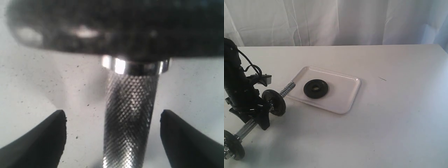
**Question:** Depth to the surface at x=181, y=128, please. Roughly is fine.
**Answer:** Looks like 89 millimetres.

**Question:** What's the distance to the surface at x=99, y=154 from the camera position? Roughly is fine.
**Answer:** Approximately 162 millimetres.

**Question:** What's the z-distance of the bar at x=129, y=122 from the camera? Roughly is fine.
**Answer:** Around 99 millimetres.

**Question:** Would you say the surface at x=178, y=74 sits under 100 millimetres away from the camera? Return a boolean.
**Answer:** false

**Question:** Camera-to-surface at x=73, y=159 range? Roughly is fine.
**Answer:** 155 millimetres or so.

**Question:** I'm trying to tell which is farther from the camera, the surface at x=41, y=73 or the surface at x=177, y=113.
**Answer:** Farther: the surface at x=177, y=113

**Question:** Work out how far the surface at x=52, y=77 is from the camera's viewpoint. Roughly is fine.
**Answer:** 120 millimetres.

